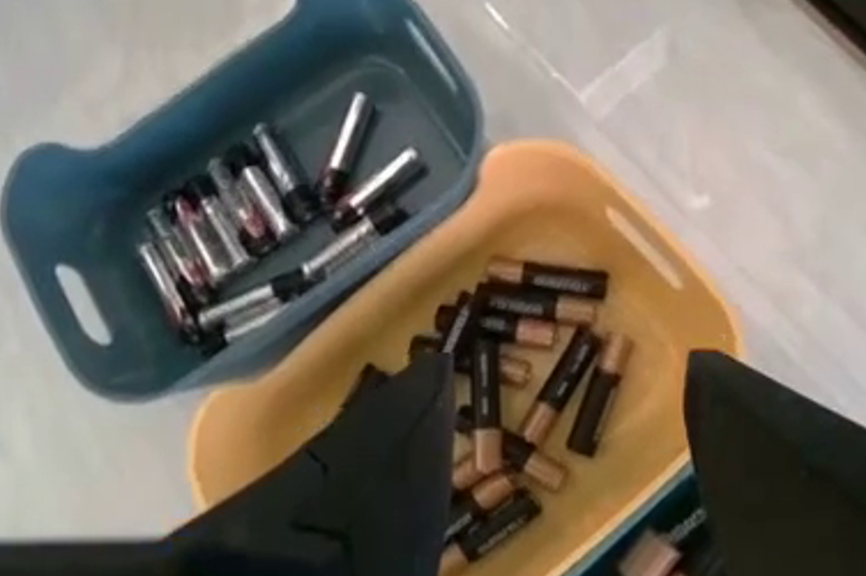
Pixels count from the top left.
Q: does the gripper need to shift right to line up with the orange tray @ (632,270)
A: Yes.
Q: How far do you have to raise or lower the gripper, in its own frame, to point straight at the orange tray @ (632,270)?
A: 3.4 cm down.
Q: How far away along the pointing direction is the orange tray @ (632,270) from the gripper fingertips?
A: 14.4 cm.
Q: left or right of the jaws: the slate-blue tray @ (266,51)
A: Left.
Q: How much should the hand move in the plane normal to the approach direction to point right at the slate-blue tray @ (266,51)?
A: 9.9 cm to the left and 3.4 cm up.
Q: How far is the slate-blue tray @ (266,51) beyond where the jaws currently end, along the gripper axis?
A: 19.4 cm.
